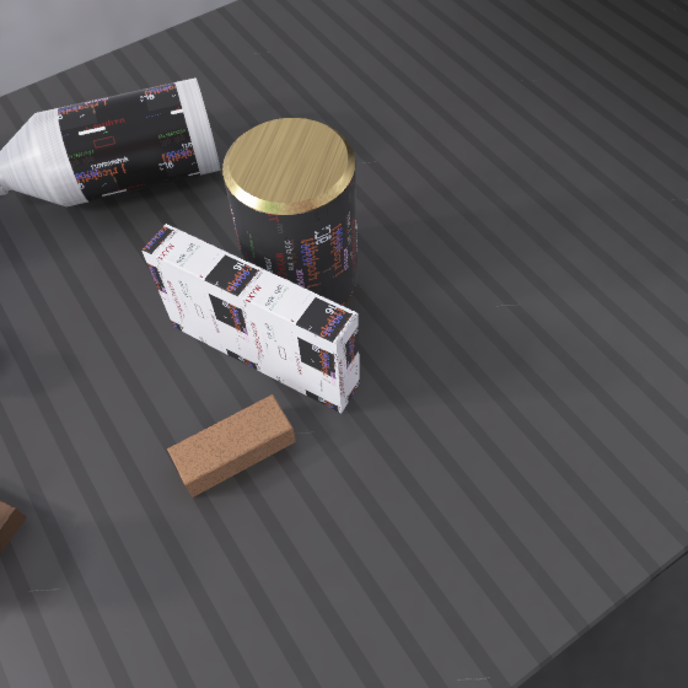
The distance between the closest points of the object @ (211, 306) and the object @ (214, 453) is 17 mm.
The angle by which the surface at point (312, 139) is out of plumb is 90°.
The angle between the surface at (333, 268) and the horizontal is 90°.
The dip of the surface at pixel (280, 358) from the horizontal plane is 90°.
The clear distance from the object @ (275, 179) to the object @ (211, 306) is 16 mm.
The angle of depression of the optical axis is 58°.
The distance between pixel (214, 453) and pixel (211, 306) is 84 mm.
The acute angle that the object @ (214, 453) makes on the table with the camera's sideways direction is 30°.
